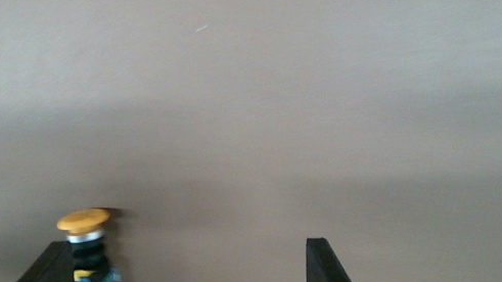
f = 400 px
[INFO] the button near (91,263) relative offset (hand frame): 0.09 m to the left / 0.09 m down / 0.15 m forward.
